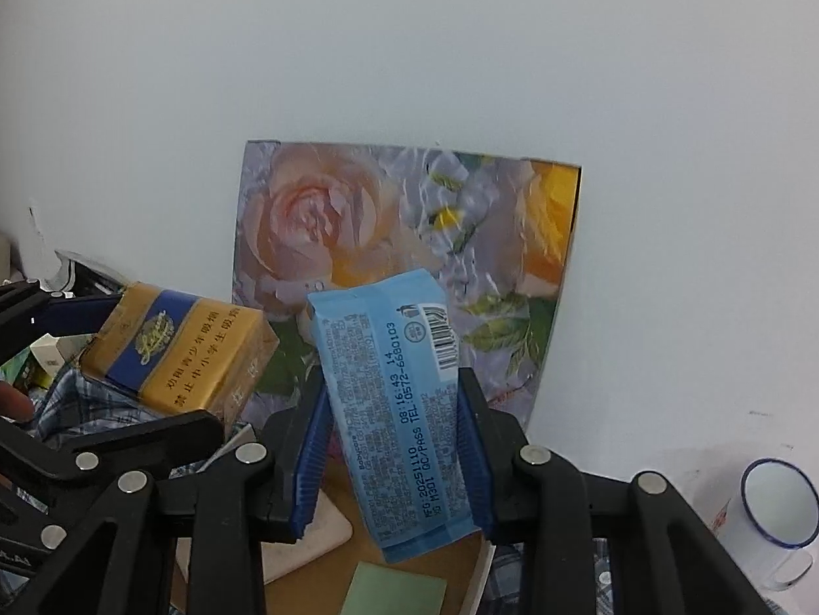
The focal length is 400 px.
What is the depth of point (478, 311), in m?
0.27
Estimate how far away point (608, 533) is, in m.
0.06
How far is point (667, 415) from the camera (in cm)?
28.5
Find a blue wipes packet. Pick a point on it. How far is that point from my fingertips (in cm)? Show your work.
Where the fingertips would meet: pixel (391, 384), depth ~ 12.9 cm
Blue wipes packet: pixel (387, 346), depth ~ 10.3 cm
Ahead = object depth - fingertip depth = 10.3 - 12.9 = -2.6 cm
Right of the fingertips ~ -0.1 cm
Down from the fingertips ~ -1.8 cm
Straight-line distance = sqrt(ahead**2 + right**2 + down**2) = sqrt((-2.6)**2 + (-0.1)**2 + (-1.8)**2) = 3.2 cm
